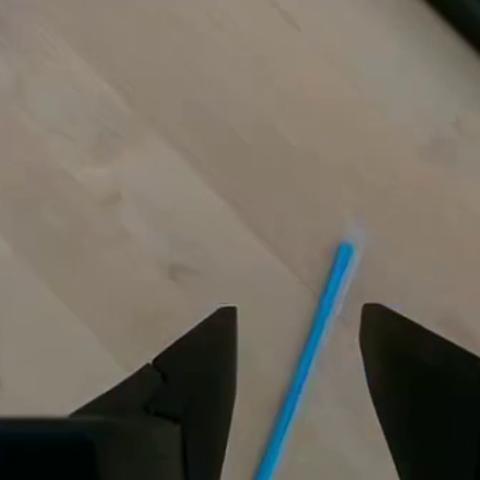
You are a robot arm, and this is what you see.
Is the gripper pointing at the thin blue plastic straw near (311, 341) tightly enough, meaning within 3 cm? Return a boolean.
false
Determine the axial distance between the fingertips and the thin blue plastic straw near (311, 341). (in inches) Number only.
3.8
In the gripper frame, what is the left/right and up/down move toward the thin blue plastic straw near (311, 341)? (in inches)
right: 0.7, down: 2.7
